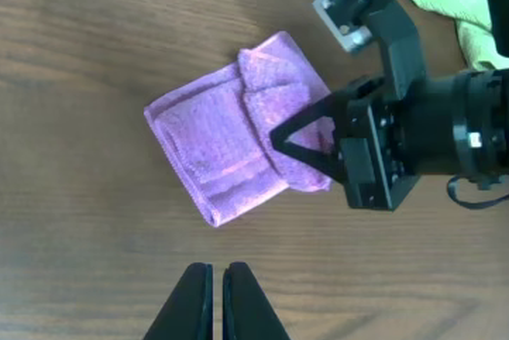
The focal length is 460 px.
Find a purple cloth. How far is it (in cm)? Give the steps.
Pixel: (216, 116)
Endpoints: (218, 70), (284, 188)
Apparent span = √((284 - 218)² + (188 - 70)²) = 135 px
Physical span ≈ 11.6 cm
Distance = focal length × physical span / apparent span = 460 × 11.6 / 135 = 39.5 cm
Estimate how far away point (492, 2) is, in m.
0.207
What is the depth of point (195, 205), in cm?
35.5
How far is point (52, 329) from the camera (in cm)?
28.9
